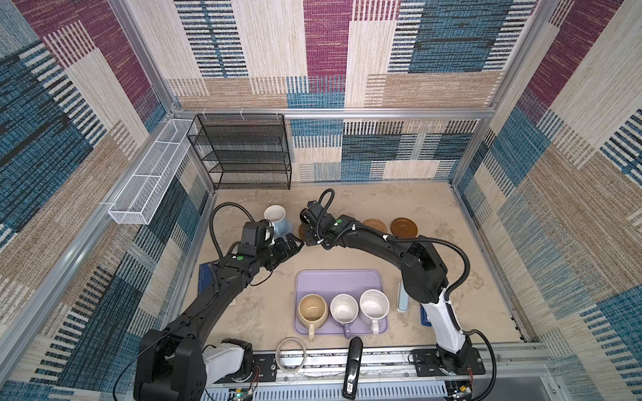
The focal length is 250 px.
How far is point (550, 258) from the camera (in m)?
0.743
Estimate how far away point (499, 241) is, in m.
0.965
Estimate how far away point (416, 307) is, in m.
0.860
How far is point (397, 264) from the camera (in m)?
0.576
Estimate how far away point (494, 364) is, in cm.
72.0
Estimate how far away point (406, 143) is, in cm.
110.8
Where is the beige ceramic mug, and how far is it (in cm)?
(313, 309), 85.0 cm
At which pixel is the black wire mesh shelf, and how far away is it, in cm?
(239, 151), 111.9 cm
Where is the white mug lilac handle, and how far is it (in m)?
(346, 328), 0.760 m
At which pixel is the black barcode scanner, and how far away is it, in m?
(354, 349), 0.730 m
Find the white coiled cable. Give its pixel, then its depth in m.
(286, 339), 0.777 m
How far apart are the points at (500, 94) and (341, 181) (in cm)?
70.4
